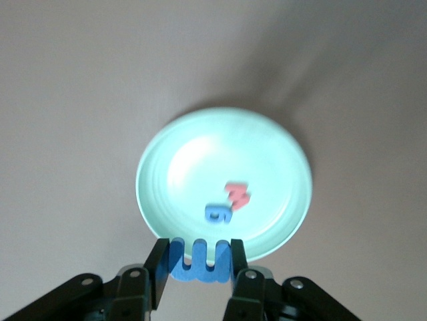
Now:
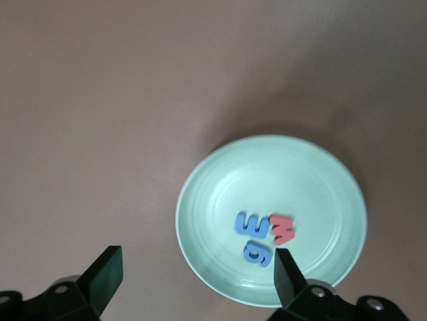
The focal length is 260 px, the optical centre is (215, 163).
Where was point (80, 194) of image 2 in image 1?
[42, 173]
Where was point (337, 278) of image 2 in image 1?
[288, 234]
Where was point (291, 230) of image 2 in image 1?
[246, 195]
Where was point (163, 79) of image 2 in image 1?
[109, 53]
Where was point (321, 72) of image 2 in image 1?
[268, 41]
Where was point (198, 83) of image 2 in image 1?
[146, 56]
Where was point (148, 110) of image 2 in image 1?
[98, 86]
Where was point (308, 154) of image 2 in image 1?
[257, 125]
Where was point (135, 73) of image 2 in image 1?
[78, 47]
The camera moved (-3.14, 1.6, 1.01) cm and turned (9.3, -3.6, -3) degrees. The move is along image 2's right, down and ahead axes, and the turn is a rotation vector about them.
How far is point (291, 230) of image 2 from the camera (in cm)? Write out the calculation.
Match in image 1: (246, 195)
Lens distortion: small
Corrected for the turn = (246, 195) rotated by (-9.3, 3.6, 3) degrees = (261, 242)
Parallax in x = 261 - 291 = -30 px
Pixels from centre = 261 - 215 = 46 px
Depth = (focal length · move right - pixels from centre · move ahead) / parallax = (260 · (-3.14) - 46 · 1.01) / (-30) = (-816.4 - 46.46) / (-30) = -862.86 / (-30) = 28.8 cm
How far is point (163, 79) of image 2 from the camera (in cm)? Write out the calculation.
Match in image 1: (109, 53)
Lens distortion: small
Corrected for the turn = (109, 53) rotated by (-9.3, 3.6, 3) degrees = (137, 97)
Parallax in x = 137 - 163 = -26 px
Pixels from centre = 137 - 215 = -78 px
Depth = (focal length · move right - pixels from centre · move ahead) / parallax = (260 · (-3.14) - (-78) · 1.01) / (-26) = (-816.4 - (-78.78)) / (-26) = -737.62 / (-26) = 28.4 cm
